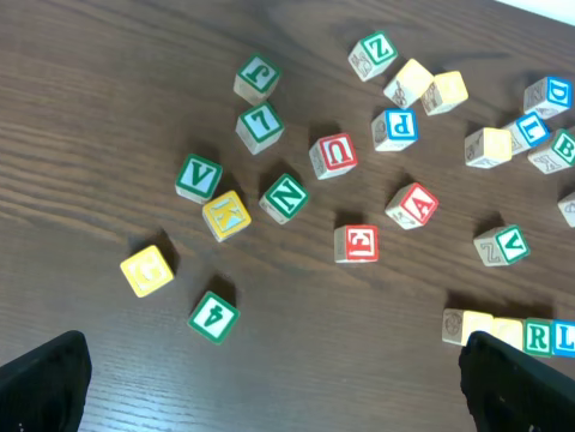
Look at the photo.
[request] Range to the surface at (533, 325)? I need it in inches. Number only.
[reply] 14.1
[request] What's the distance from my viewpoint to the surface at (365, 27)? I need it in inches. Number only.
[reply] 16.1
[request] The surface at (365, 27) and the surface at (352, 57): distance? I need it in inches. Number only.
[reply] 1.9
